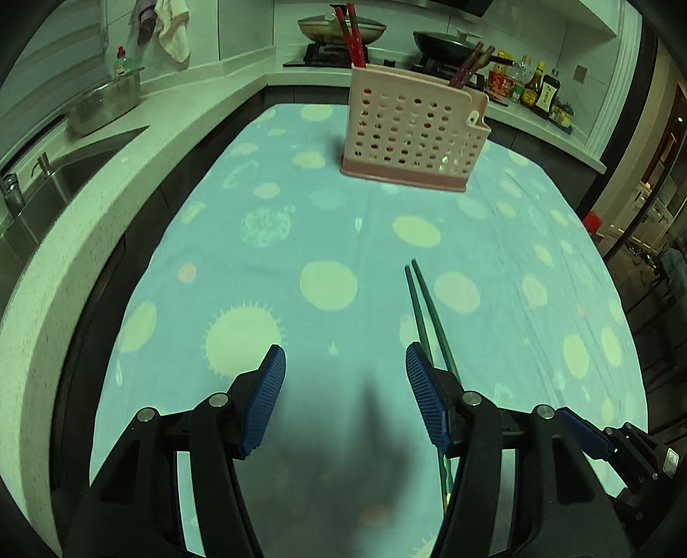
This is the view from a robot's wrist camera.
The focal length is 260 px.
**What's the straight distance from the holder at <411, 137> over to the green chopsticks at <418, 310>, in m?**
0.20 m.

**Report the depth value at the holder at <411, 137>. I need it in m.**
0.27 m.

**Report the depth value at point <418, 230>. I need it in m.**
0.28 m.

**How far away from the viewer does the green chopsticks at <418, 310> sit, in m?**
0.22 m.

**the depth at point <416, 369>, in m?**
0.11 m.

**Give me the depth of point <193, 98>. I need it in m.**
0.40 m.

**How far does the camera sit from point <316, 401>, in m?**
0.17 m.

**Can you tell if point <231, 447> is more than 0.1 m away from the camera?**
No.

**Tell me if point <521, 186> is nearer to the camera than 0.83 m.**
Yes.

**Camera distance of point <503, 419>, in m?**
0.07 m.

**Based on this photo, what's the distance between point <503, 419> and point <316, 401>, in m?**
0.13 m.

